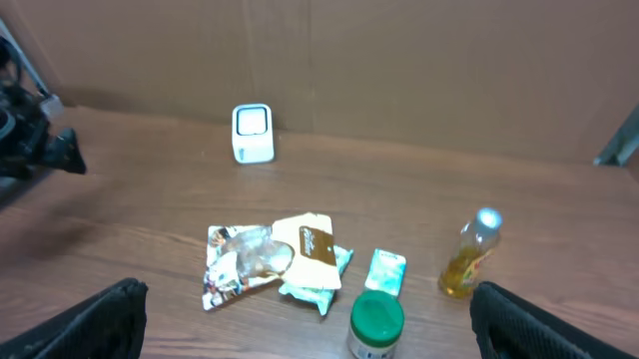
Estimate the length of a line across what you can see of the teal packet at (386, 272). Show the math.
Physical size ≈ 5.1 cm
Edge pixels: (370, 268), (403, 277)
Size in pixels = √((403 − 370)² + (277 − 268)²) = 34 px
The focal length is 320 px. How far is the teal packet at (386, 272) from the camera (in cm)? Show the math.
Depth = focal length × physical size ÷ size in pixels = 320 × 5.1 ÷ 34 = 48.0 cm
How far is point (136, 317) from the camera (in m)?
0.089
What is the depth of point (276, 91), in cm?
79.3
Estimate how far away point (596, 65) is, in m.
0.596
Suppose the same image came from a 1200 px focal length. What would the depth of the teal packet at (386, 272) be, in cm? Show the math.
Depth = focal length × physical size ÷ size in pixels = 1200 × 5.1 ÷ 34 = 180.0 cm
